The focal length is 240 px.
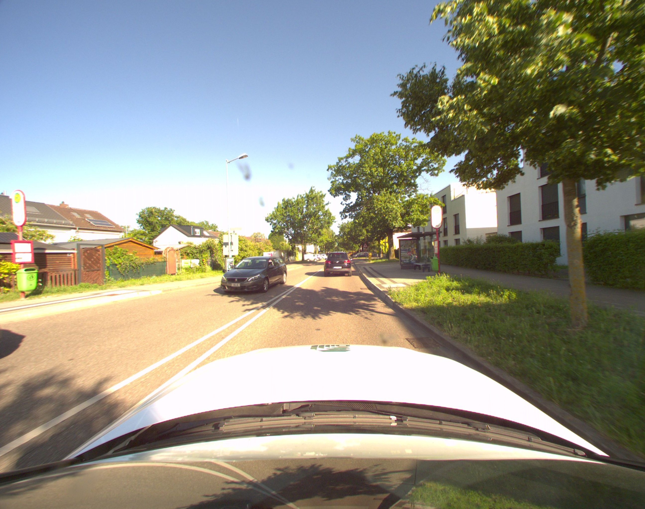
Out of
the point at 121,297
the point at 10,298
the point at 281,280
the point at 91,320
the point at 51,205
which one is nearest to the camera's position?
the point at 10,298

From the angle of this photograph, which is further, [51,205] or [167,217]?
[167,217]

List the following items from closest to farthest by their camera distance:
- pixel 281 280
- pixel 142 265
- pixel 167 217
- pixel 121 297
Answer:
pixel 121 297, pixel 281 280, pixel 142 265, pixel 167 217

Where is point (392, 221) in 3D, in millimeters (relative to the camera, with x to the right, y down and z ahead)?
(7154, -3436, 26222)

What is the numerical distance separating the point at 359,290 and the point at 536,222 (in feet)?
50.1

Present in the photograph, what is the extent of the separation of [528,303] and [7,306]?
380 inches

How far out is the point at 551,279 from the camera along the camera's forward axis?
915cm

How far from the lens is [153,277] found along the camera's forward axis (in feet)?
47.9

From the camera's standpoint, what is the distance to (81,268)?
11.1 metres

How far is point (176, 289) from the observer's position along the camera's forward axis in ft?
35.6

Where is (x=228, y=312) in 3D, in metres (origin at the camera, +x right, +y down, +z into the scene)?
(-2.63, 1.56, 6.44)

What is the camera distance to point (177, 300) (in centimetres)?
834

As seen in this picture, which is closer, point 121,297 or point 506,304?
point 506,304

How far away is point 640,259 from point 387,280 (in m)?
7.45

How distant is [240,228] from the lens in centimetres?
1768

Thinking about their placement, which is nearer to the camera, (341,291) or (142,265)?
(341,291)

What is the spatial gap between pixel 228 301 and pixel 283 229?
109 ft

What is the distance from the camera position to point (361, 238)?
67647 mm

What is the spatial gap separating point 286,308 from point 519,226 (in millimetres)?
19804

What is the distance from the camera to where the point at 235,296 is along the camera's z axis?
359 inches

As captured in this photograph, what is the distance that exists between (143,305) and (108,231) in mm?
32583

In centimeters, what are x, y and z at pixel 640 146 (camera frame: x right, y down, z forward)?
(366, -123, 282)

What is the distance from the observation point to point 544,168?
3.59 meters
